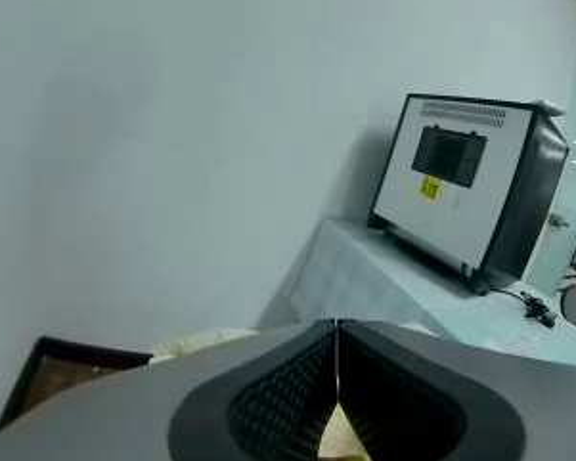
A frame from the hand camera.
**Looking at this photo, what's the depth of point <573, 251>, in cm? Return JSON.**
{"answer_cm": 164.7}

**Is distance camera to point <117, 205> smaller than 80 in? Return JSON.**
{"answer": true}

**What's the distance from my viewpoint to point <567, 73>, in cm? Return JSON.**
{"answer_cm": 108.7}

